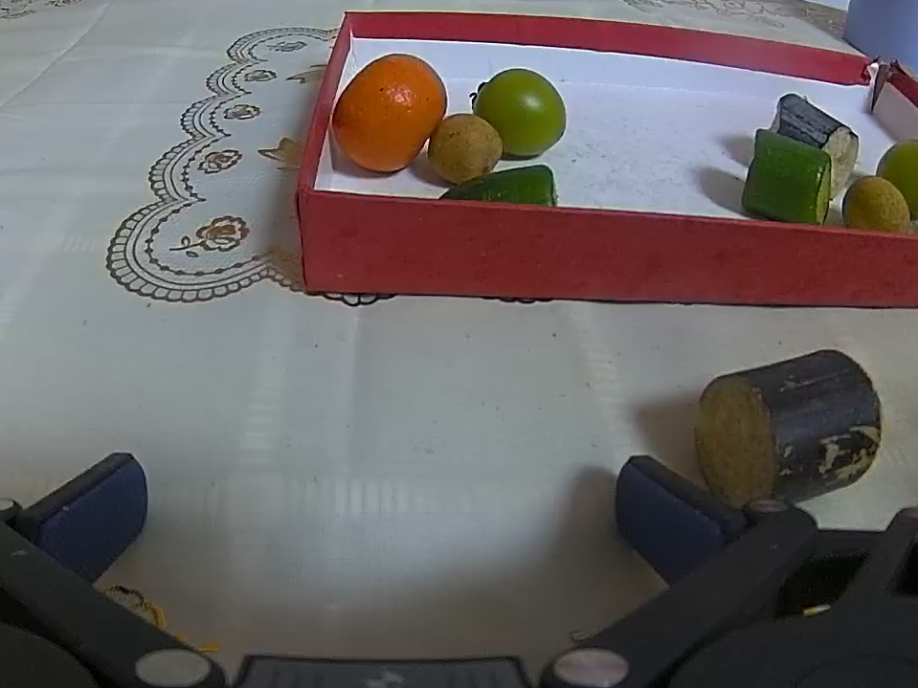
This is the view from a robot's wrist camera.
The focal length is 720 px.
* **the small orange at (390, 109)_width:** 35 mm
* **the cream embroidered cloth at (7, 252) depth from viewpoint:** 232 mm
